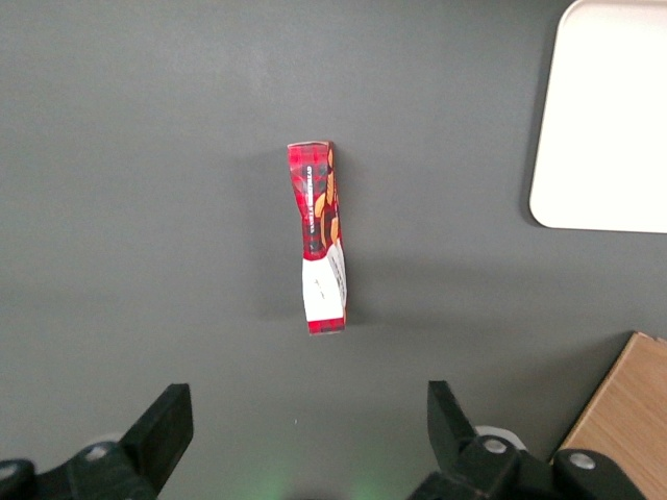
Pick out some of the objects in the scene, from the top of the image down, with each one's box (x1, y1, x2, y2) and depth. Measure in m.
- white tray: [529, 0, 667, 232]; 0.512 m
- red snack packet: [288, 142, 347, 334]; 0.415 m
- brown wooden block: [562, 332, 667, 500]; 0.531 m

